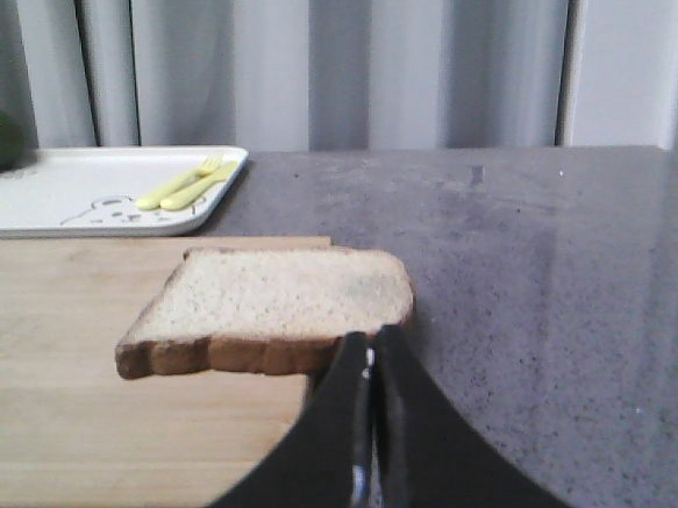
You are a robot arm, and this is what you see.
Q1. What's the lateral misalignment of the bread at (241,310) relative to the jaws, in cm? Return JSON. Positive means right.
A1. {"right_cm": -6.9}

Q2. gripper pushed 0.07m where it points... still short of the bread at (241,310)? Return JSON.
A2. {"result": true}

